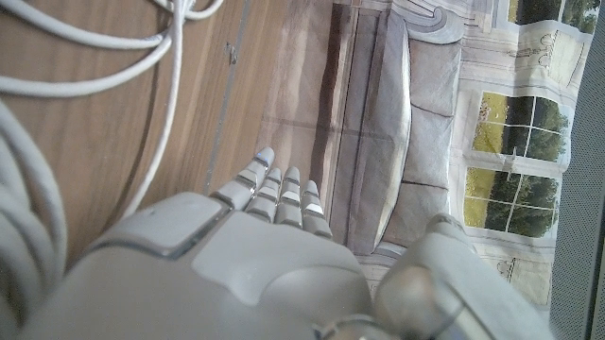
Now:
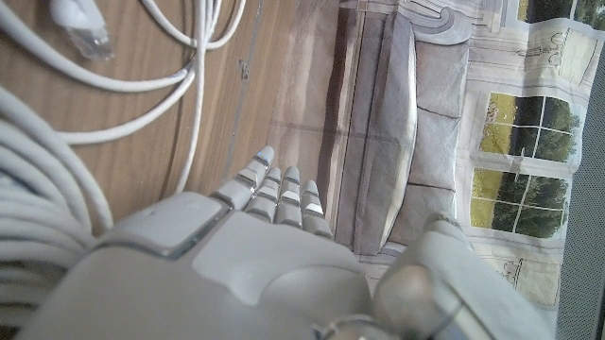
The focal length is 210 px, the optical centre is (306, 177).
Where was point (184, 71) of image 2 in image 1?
[159, 36]
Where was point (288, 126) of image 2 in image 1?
[281, 122]
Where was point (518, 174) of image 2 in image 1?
[510, 173]
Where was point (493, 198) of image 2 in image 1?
[486, 197]
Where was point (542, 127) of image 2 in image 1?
[532, 126]
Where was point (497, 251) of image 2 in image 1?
[490, 251]
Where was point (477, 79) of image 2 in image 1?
[470, 79]
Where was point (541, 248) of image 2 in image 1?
[533, 247]
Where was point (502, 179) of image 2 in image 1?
[495, 179]
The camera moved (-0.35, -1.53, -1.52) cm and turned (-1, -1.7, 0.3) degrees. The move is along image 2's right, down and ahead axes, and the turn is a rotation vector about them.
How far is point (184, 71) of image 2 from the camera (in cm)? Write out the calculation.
In image 1: (159, 36)
Lens distortion: small, but non-square pixels can throw off triangulation
Depth by eye ≈ 15.6 cm
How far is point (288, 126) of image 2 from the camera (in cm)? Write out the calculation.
In image 1: (281, 122)
Lens distortion: small
Corrected for the turn = (281, 122) rotated by (1, 1.7, -0.3) degrees = (287, 118)
Disparity in y = 118 − 126 = -8 px, too small to triangulate
Depth by eye ≈ 56.5 cm
